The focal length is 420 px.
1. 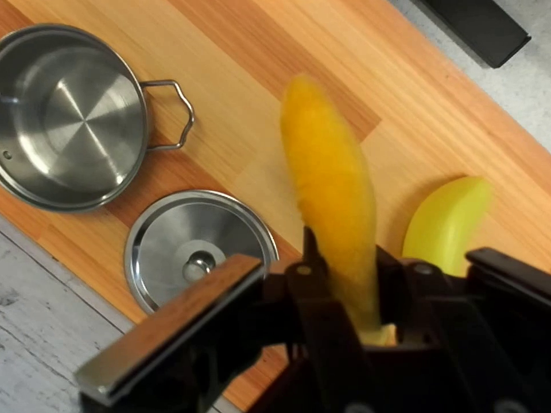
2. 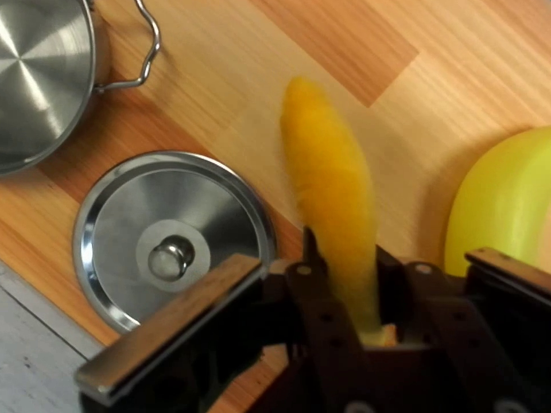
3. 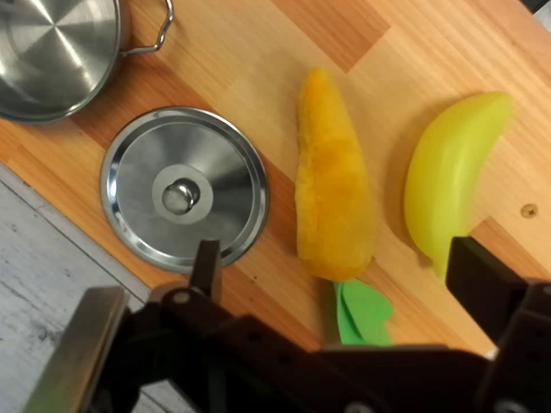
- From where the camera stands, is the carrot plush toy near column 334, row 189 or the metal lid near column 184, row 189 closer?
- the carrot plush toy
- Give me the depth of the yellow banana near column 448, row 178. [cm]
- 19.7 cm
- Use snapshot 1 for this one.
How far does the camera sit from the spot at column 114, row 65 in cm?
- 23.2 cm
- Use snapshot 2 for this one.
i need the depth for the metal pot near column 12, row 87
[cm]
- 18.6 cm
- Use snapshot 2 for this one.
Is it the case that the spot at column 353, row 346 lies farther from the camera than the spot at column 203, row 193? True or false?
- false
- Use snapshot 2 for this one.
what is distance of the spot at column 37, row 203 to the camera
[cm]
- 20.4 cm
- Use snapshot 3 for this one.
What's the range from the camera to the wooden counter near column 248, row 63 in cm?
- 22.4 cm
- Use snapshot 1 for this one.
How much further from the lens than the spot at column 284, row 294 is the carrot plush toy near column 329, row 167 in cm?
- 3.4 cm
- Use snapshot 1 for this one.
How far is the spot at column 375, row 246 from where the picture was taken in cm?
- 15.0 cm
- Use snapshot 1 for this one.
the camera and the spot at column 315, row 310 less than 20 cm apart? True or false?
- true
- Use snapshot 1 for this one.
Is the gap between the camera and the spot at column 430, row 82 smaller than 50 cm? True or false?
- true
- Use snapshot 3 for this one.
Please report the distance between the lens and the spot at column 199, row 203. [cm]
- 24.0 cm
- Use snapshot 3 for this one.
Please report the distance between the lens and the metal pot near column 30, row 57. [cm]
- 22.3 cm
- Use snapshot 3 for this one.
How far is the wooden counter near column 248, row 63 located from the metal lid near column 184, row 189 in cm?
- 7.7 cm
